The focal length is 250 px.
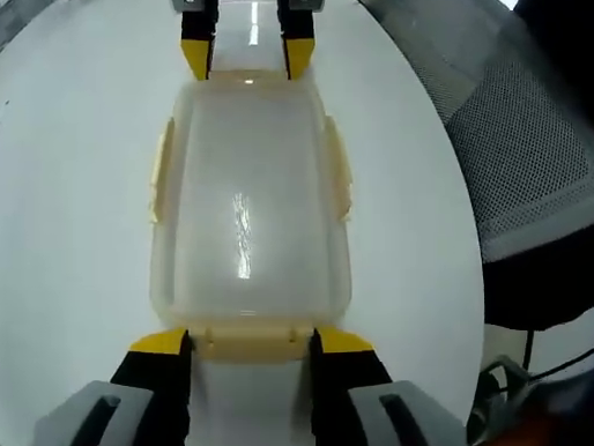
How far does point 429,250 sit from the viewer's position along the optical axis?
0.154 m

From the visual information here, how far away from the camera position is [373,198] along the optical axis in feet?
0.519

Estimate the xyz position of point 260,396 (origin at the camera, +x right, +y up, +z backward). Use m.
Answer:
(-0.017, -0.098, -0.112)

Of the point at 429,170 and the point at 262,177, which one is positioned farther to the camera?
the point at 429,170

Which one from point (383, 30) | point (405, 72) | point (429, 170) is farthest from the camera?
point (383, 30)

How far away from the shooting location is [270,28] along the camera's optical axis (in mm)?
209

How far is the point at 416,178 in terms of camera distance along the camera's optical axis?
170 mm

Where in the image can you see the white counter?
(38, 203)

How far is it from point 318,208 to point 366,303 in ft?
0.208

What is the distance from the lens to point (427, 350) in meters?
0.134

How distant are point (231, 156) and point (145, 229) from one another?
7.0cm

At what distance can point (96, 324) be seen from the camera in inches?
4.11

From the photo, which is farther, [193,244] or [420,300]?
[420,300]

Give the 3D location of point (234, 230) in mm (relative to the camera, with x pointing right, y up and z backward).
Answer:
(-33, -4, -126)

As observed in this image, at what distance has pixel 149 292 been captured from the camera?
0.387 ft

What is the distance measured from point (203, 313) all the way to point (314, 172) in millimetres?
100

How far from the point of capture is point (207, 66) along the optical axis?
0.144 m

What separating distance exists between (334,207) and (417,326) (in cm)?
9.7
